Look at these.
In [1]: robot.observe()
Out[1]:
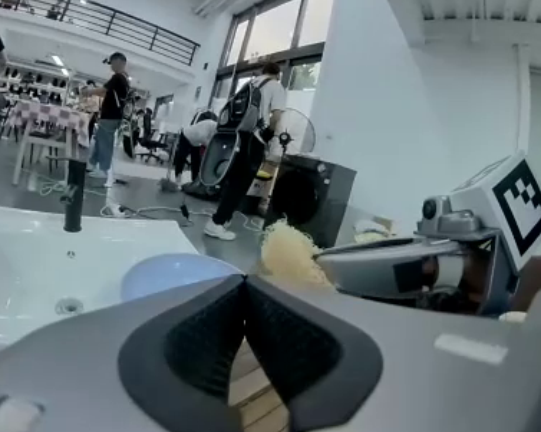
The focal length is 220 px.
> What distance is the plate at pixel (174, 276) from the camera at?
0.41 m
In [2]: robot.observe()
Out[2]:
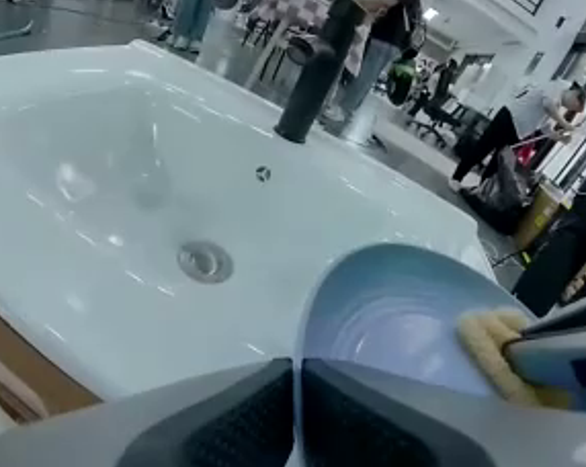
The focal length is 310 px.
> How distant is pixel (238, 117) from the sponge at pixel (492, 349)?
0.36 m
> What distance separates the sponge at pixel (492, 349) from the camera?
0.19 m
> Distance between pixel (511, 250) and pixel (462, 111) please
2.31 m
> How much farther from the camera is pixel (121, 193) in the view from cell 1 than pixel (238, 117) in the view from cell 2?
1.58 m
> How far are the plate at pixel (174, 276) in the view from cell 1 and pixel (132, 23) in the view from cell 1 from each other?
6.03 m
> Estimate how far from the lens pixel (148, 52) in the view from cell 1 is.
3.66 m
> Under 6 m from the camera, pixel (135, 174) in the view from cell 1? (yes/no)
Yes
